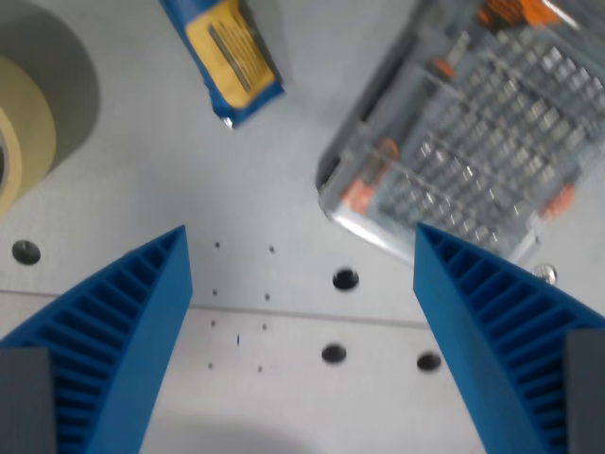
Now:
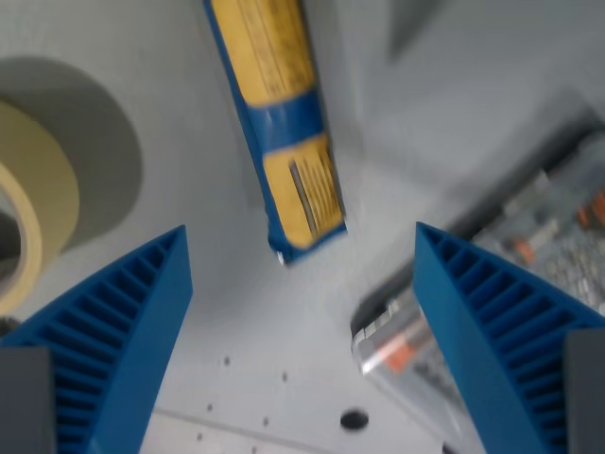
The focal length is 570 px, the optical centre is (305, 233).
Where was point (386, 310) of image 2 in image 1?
[340, 160]
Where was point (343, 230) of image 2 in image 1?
[281, 92]
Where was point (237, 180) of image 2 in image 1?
[178, 67]
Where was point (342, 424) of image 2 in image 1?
[336, 285]
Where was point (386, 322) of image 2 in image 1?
[342, 170]
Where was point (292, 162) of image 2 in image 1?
[210, 25]
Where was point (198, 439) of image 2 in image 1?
[213, 325]
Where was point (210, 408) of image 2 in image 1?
[215, 292]
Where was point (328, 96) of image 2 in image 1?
out of view
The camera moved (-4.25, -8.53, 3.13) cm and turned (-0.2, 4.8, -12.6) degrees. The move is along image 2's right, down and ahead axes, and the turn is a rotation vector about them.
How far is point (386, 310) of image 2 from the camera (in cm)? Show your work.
Match in image 1: (340, 160)
Lens distortion: small
Corrected for the turn = (340, 160) rotated by (0.2, -4.8, 12.6) degrees = (308, 162)
Disparity in y = 162 - 310 = -148 px
Pixels from centre = 162 - 233 = -71 px
Depth = (focal length * move down - pixels from centre * move ahead) / disparity = (570 * (-8.53) - (-71) * 3.13) / (-148) = (-4862.1 - (-222.23)) / (-148) = -4639.87 / (-148) = 31.4 cm
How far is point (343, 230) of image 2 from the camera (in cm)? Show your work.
Match in image 1: (281, 92)
Lens distortion: small
Corrected for the turn = (281, 92) rotated by (0.2, -4.8, 12.6) degrees = (265, 82)
Disparity in y = 82 - 230 = -148 px
Pixels from centre = 82 - 233 = -151 px
Depth = (focal length * move down - pixels from centre * move ahead) / disparity = (570 * (-8.53) - (-151) * 3.13) / (-148) = (-4862.1 - (-472.63)) / (-148) = -4389.47 / (-148) = 29.7 cm
